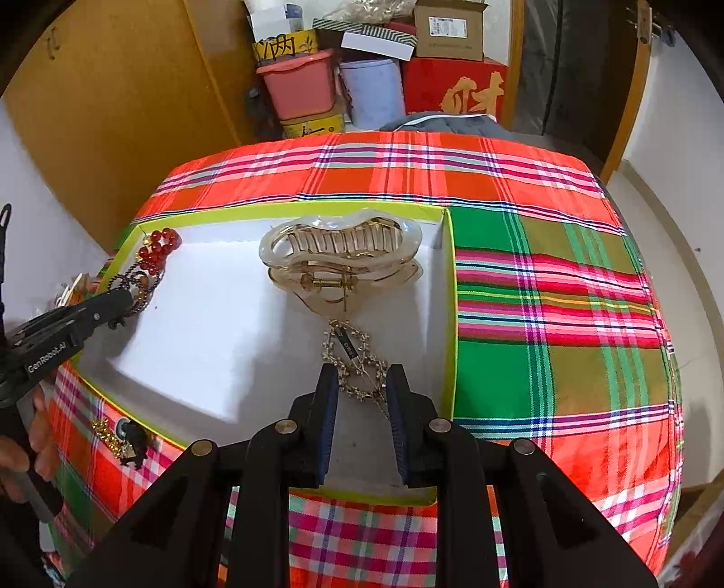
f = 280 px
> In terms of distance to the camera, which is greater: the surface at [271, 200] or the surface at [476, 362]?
surface at [271, 200]
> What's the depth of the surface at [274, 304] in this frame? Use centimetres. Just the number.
16.7
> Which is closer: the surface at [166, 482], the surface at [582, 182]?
surface at [166, 482]
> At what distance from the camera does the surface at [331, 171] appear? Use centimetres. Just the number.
23.5
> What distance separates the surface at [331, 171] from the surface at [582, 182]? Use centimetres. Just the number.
25.9
